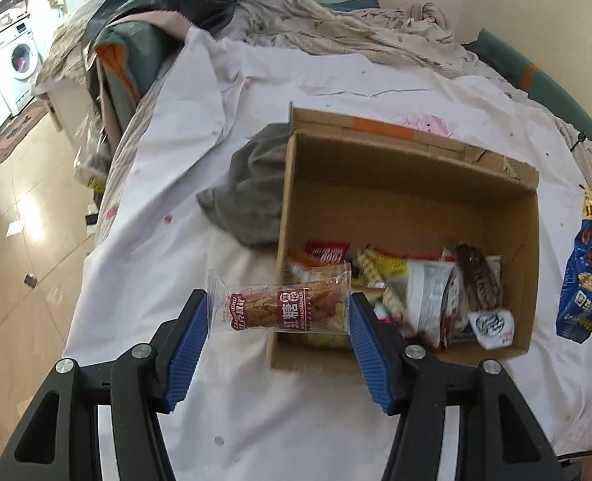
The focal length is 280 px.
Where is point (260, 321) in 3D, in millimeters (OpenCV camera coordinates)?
(-14, 32, 107)

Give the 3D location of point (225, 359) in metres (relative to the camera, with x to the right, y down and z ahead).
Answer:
(-0.070, 0.122, 0.260)

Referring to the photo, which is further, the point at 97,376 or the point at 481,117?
the point at 481,117

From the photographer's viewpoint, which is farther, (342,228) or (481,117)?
(481,117)

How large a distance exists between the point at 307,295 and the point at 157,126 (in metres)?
0.402

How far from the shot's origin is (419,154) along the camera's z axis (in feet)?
0.702

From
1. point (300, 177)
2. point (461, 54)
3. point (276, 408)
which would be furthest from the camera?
point (461, 54)

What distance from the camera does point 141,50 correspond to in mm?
318

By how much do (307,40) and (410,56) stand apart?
1.080 ft

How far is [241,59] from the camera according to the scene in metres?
0.505

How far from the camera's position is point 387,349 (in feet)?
0.261

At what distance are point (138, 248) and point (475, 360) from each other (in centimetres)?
39.9

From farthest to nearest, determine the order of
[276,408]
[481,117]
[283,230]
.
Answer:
1. [481,117]
2. [276,408]
3. [283,230]

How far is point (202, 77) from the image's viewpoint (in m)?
0.409

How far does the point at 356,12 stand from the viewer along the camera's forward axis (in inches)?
40.16

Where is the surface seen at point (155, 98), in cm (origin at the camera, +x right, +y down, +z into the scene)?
(-23.2, -23.6, 38.0)

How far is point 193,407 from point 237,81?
1.705 feet

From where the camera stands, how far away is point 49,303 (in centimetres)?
66.6

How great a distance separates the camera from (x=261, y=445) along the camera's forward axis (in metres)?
0.217

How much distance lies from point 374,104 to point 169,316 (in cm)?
56.1

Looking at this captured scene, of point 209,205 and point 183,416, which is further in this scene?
point 209,205

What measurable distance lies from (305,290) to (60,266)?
41.98 inches

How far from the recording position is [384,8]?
3.763ft
